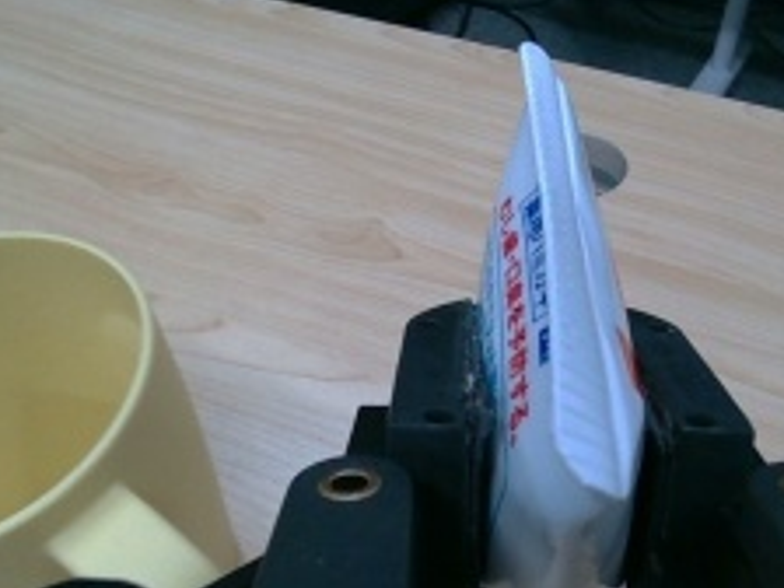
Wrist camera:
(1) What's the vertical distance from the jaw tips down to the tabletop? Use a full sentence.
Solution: The fingertips are 12.8 cm off the tabletop.
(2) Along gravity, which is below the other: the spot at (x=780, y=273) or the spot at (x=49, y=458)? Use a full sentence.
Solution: Of the spot at (x=780, y=273) and the spot at (x=49, y=458), the spot at (x=780, y=273) is lower.
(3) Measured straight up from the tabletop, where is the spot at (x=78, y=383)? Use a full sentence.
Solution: The spot at (x=78, y=383) is 5.3 cm above the tabletop.
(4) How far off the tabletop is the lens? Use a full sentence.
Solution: The lens's height over the tabletop is 21.8 cm.
